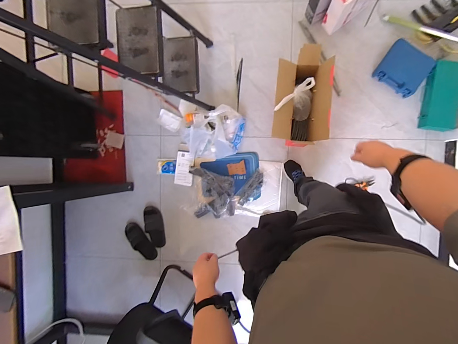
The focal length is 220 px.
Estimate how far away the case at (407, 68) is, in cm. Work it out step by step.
Edges: (417, 48), (391, 88)
Actual span parallel to the image plane ≈ 26.1 cm
Apparent span = √((417 - 391)² + (88 - 48)²) = 48 px
Depth = focal length × actual span / apparent span = 220 × 26.1 / 48 = 119.6 cm
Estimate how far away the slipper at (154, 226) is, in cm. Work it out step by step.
Edges: (152, 205), (156, 247)
Actual span parallel to the image plane ≈ 26.4 cm
Apparent span = √((156 - 152)² + (247 - 205)²) = 42 px
Depth = focal length × actual span / apparent span = 220 × 26.4 / 42 = 138.3 cm
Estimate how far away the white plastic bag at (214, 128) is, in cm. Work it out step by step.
Edges: (184, 130), (244, 130)
Actual span parallel to the image plane ≈ 35.3 cm
Apparent span = 244 - 184 = 60 px
Depth = focal length × actual span / apparent span = 220 × 35.3 / 60 = 129.4 cm
